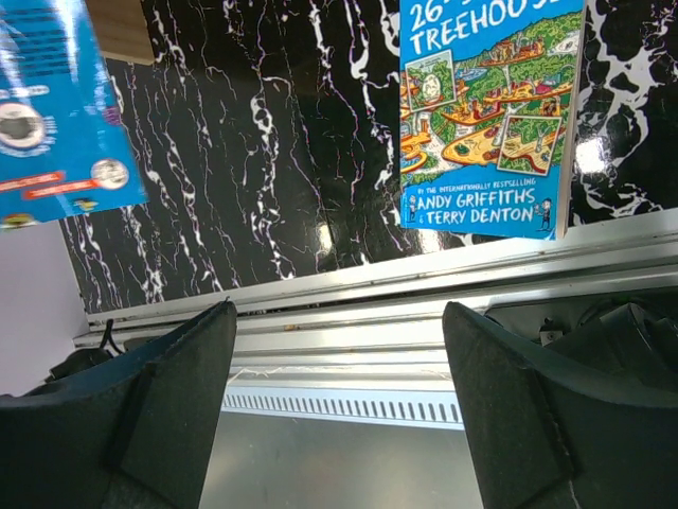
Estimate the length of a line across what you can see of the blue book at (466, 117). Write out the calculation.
True size: about 12.9 cm
Endpoints: (400, 117), (574, 119)
Size in pixels = sqrt((574 - 400)^2 + (119 - 117)^2) = 174 px
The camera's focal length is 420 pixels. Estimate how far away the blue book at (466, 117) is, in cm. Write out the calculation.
Distance from the camera = focal length * true size / size in pixels = 420 * 12.9 / 174 = 31.1 cm
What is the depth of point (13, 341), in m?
0.74
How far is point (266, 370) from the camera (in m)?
0.52
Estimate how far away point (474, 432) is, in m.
0.12
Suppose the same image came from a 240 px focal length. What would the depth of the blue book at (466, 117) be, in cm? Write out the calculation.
Distance from the camera = focal length * true size / size in pixels = 240 * 12.9 / 174 = 17.8 cm
